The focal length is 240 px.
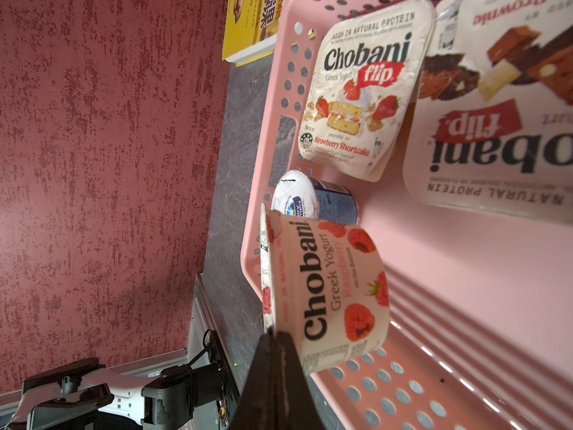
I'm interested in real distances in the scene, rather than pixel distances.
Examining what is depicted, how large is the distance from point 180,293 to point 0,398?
46.6cm

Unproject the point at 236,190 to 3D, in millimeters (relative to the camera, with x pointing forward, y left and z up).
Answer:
(503, 108, 49)

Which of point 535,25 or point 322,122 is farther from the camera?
point 322,122

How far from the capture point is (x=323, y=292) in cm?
10.1

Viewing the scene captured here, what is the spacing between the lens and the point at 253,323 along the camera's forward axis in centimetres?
42.4

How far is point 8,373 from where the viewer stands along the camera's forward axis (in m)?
0.573

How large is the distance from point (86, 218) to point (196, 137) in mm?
321

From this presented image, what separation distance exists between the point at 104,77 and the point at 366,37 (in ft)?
1.828

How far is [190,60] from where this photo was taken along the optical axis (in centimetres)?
55.5

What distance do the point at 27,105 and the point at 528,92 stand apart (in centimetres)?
70.7

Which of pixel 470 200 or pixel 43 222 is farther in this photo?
pixel 43 222

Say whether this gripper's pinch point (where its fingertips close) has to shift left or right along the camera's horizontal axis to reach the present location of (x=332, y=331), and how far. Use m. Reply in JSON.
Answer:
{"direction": "right", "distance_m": 0.023}

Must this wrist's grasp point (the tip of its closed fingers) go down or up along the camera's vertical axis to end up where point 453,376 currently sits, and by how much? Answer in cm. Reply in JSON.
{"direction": "down", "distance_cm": 5.3}

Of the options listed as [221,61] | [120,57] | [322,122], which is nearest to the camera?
[322,122]

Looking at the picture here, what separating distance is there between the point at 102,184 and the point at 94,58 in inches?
9.75

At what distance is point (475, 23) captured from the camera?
0.128 metres

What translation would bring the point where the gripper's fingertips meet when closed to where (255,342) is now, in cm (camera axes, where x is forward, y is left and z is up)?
(31.7, 4.9, -15.4)

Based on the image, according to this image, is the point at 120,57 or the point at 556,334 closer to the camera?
the point at 556,334

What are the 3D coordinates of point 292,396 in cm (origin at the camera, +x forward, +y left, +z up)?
(6.6, -0.1, -4.6)

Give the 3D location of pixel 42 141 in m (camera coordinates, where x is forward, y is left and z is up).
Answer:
(0.464, 0.503, 0.141)

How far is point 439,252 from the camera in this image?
7.07 inches

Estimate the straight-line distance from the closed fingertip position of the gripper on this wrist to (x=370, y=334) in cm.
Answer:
4.4

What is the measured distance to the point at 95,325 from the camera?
645 millimetres

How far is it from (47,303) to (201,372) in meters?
0.436

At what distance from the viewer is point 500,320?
0.152 m

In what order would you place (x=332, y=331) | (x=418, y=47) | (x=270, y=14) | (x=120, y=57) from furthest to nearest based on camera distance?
(x=120, y=57) → (x=270, y=14) → (x=418, y=47) → (x=332, y=331)

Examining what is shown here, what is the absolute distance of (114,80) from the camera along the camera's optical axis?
0.492m
